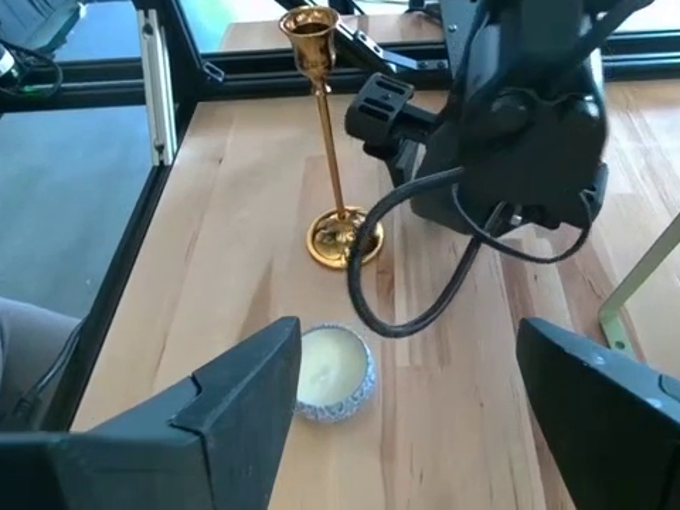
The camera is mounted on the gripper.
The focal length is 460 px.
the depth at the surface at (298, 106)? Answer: 52.5 cm
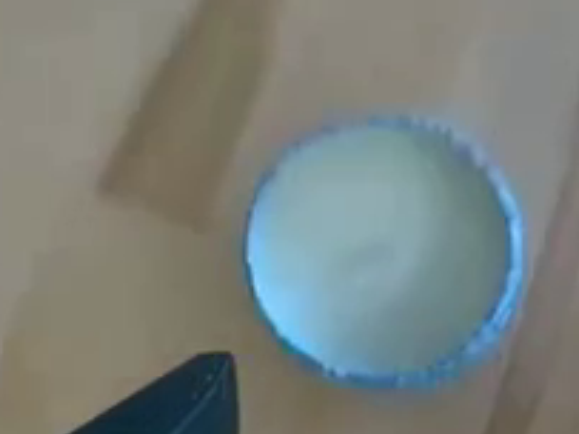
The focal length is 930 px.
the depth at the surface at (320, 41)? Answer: 24.4 cm
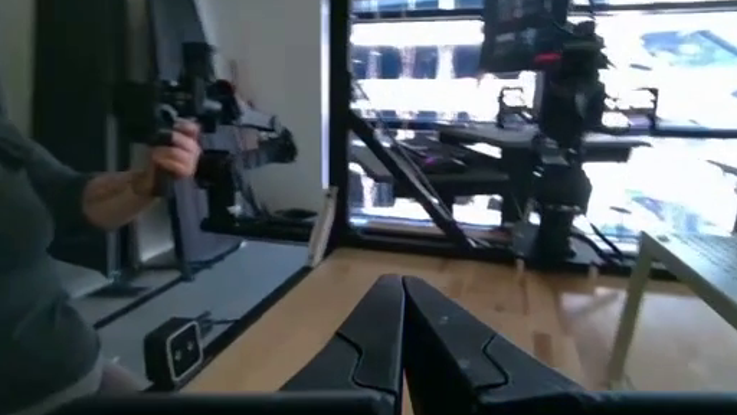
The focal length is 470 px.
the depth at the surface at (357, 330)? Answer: 7.5 cm
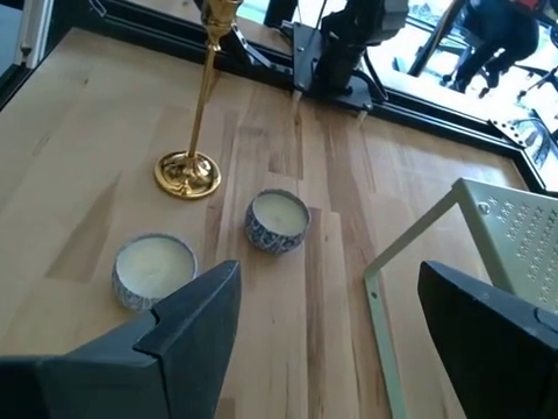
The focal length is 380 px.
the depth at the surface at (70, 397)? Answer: 3.9 cm
